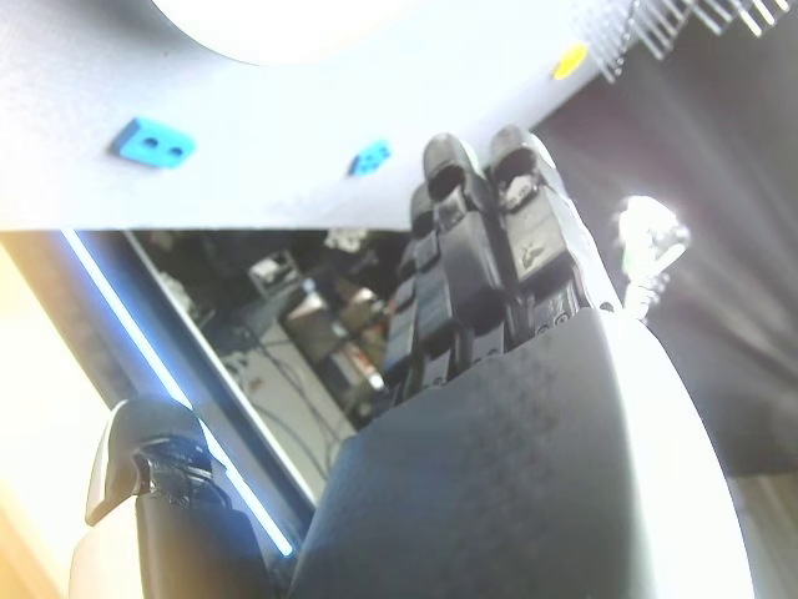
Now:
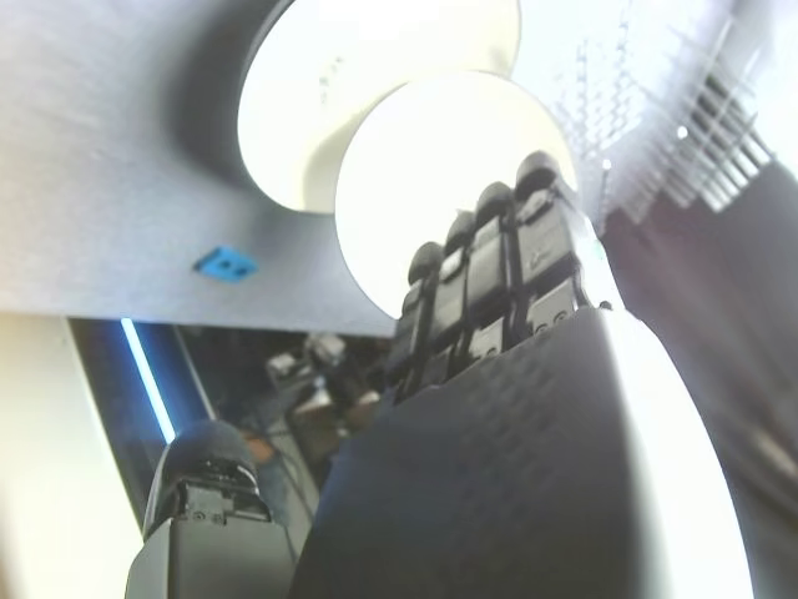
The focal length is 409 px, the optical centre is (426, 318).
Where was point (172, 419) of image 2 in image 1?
[152, 343]
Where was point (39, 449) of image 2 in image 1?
[9, 388]
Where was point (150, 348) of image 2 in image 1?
[107, 267]
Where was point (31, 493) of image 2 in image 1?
[13, 433]
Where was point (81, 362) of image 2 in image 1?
[31, 288]
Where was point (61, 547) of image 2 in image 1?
[61, 481]
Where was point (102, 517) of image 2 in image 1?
[98, 446]
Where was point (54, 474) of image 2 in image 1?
[33, 411]
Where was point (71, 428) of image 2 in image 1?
[39, 361]
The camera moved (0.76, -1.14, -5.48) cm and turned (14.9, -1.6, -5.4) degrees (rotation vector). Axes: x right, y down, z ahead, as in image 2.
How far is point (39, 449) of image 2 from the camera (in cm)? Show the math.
Match in image 1: (9, 388)
Lens distortion: too large to triangulate
Depth by eye ≈ 44.7 cm
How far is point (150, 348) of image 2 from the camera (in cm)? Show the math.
Match in image 1: (107, 267)
Lens distortion: small
With the camera's turn undone = (107, 267) rotated by (-14.9, 1.6, 5.4) degrees = (128, 345)
Shift in x = 128 - 150 = -22 px
Pixels from centre = 128 - 426 = -298 px
Depth = (focal length * move right - pixels from centre * move ahead) / shift = (409 * 0.76 - (-298) * (-5.48)) / (-22) = (310.84 - 1633.04) / (-22) = -1322.2 / (-22) = 60.1 cm
